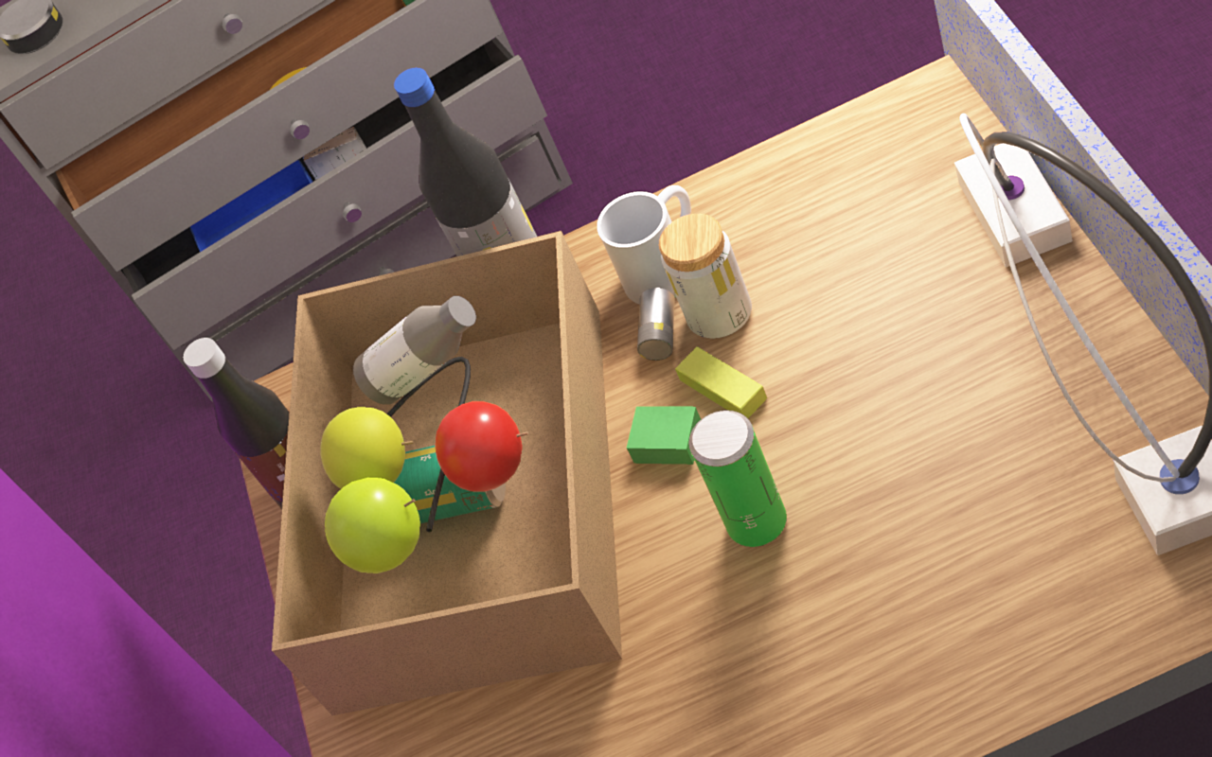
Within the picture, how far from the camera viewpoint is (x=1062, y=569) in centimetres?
139.1

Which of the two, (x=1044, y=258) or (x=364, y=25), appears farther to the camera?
(x=364, y=25)

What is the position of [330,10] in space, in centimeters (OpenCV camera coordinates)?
(-40.9, -54.7, 261.4)

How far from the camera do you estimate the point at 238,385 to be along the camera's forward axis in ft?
4.968

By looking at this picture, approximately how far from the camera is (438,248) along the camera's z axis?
289.6 cm

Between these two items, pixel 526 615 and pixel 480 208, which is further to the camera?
pixel 480 208

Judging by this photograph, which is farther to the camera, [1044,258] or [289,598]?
[1044,258]

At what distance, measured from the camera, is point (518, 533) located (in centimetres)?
156.4

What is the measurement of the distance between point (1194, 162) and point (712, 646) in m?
1.506

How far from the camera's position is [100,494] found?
285.9 centimetres

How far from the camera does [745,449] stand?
54.58 inches

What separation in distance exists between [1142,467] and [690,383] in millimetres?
412

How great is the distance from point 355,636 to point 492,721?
0.142 m

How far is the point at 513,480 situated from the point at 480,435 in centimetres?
14.0

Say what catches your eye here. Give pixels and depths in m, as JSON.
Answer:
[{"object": "mug", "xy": [633, 227], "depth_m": 1.684}, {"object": "jar", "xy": [704, 275], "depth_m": 1.557}]

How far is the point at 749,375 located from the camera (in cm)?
159.7

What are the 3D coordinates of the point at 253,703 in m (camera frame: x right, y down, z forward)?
(-0.506, 0.467, 2.526)

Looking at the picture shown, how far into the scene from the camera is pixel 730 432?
54.99 inches
